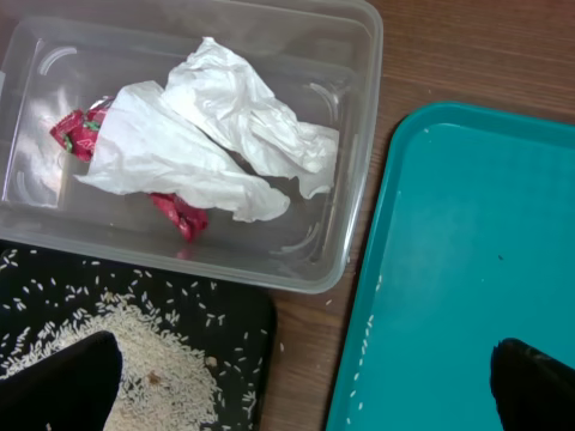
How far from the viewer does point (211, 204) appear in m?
0.31

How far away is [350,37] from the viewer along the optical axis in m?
0.26

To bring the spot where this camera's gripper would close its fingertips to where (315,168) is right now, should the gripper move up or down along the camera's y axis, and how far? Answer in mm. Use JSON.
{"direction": "up", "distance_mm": 72}

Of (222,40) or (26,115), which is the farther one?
(26,115)

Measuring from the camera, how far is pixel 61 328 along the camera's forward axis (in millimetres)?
346

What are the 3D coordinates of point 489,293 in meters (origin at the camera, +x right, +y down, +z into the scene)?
(0.168, 0.065, 0.314)

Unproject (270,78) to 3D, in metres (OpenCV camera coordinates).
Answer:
(-0.015, -0.121, 0.345)

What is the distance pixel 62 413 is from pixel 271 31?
283mm

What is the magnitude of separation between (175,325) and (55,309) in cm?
10.8

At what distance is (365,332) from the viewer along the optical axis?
1.057 feet

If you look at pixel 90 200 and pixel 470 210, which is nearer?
pixel 470 210

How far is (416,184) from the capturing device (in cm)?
32.7

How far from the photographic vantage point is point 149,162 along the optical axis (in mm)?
311

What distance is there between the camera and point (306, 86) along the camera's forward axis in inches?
13.47

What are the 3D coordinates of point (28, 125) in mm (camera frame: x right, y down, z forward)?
(-233, -81, 360)

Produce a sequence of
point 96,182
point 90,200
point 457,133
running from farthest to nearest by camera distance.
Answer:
point 90,200
point 457,133
point 96,182

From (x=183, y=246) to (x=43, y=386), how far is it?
0.26 metres

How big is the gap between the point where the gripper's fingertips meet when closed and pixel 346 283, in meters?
0.24

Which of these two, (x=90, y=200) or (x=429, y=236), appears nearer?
(x=429, y=236)

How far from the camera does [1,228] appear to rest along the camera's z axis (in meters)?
0.29

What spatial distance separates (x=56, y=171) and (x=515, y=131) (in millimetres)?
402

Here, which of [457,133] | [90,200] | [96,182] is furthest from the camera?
[90,200]

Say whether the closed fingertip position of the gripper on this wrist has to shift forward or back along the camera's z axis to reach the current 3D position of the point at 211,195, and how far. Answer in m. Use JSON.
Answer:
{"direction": "forward", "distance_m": 0.211}

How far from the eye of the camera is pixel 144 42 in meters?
0.35

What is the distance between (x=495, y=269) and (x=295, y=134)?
200 mm

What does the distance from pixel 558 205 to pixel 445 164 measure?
101 mm

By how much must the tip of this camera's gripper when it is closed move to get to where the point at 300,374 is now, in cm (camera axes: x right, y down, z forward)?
(0.7, 10.0, 23.3)
